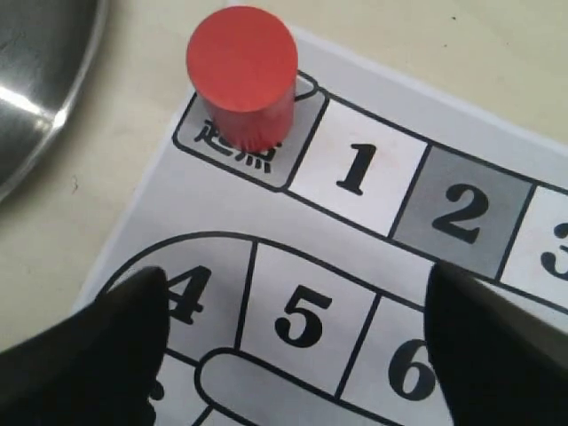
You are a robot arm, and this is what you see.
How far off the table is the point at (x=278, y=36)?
It's 2.1 in up.

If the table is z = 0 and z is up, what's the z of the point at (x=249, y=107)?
It's 2.1 in up.

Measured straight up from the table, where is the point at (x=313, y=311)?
Its height is 0.0 in.

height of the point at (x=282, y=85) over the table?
It's 2.1 in up.

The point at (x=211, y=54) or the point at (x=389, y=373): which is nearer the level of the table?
The point at (x=389, y=373) is lower.

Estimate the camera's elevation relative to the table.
It's 7.1 in up.

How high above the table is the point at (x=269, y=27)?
It's 2.1 in up.

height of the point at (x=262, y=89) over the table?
It's 2.1 in up.

